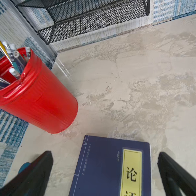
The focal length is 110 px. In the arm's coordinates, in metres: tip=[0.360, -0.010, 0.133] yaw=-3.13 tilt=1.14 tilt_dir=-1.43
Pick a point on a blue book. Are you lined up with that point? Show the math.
Blue book: at (107, 169)
Where the gripper would land, going straight down: (124, 169)
Offset right in the image: about -0.027 m
Offset up in the image: about 0.000 m
Image right, in the arm's axes = (cos(yaw), sin(yaw)) = (cos(-3.13), sin(-3.13)) = (-1.000, -0.012)
Image up, in the arm's axes = (-sin(yaw), cos(yaw)) = (0.012, -1.000)
Move = offset right * image right + offset up * image up = -0.027 * (-1.000, -0.012) + 0.000 * (0.012, -1.000) = (0.027, 0.000) m
Target = tip + move = (0.360, -0.010) + (0.027, 0.000) = (0.387, -0.010) m
Length of the move = sqrt(0.027^2 + 0.000^2) = 0.027 m
Lined up (within 0.02 m)? 0.027 >= 0.02, so no
